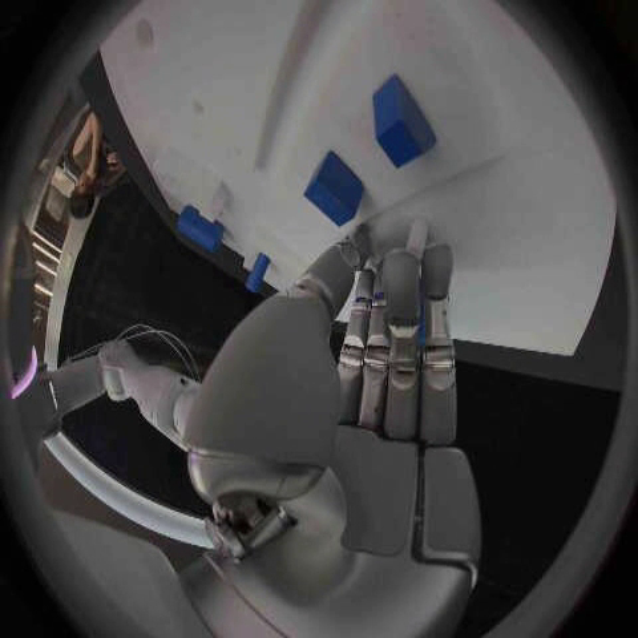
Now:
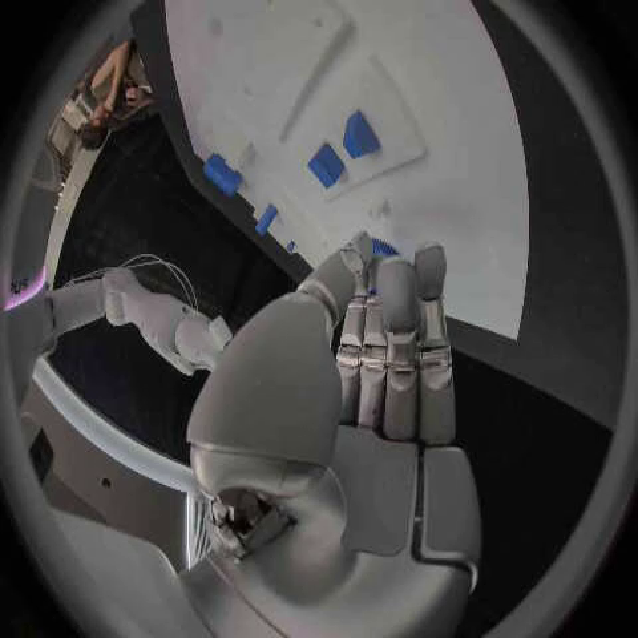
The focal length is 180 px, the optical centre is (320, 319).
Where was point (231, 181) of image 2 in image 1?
[211, 233]
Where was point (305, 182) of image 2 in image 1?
[300, 220]
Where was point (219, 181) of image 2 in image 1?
[197, 235]
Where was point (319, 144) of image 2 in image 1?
[319, 158]
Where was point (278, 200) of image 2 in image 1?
[269, 246]
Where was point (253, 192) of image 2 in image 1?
[239, 241]
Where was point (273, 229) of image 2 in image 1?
[269, 278]
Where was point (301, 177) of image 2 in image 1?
[297, 213]
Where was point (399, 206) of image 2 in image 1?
[447, 233]
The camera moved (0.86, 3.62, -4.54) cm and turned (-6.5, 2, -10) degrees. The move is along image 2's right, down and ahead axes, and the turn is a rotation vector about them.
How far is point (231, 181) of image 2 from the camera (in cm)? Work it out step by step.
Same point in image 1: (211, 233)
Lens distortion: too large to triangulate
Estimated depth ≈ 22.5 cm
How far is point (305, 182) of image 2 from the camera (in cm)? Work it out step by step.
Same point in image 1: (300, 220)
Lens distortion: too large to triangulate
Estimated depth ≈ 16.3 cm
